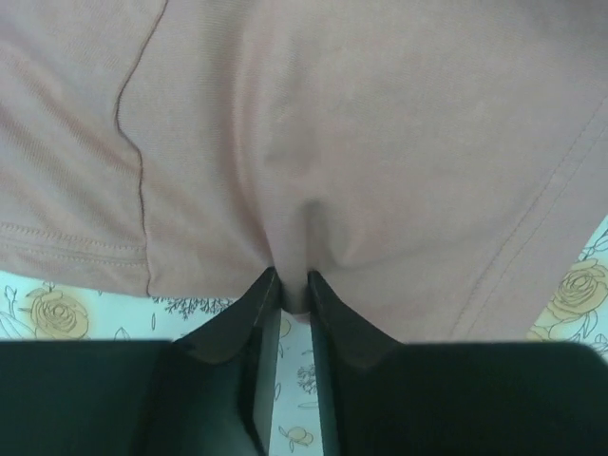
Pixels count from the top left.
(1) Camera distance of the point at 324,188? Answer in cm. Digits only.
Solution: 13.6
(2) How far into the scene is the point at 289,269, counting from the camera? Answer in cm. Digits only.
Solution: 14.6
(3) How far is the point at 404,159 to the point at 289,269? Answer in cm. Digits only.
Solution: 5.9
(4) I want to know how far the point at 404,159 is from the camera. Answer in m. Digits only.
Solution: 0.132
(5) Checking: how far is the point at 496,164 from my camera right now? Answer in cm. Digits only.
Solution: 13.0
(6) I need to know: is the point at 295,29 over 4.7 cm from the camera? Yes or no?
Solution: Yes.
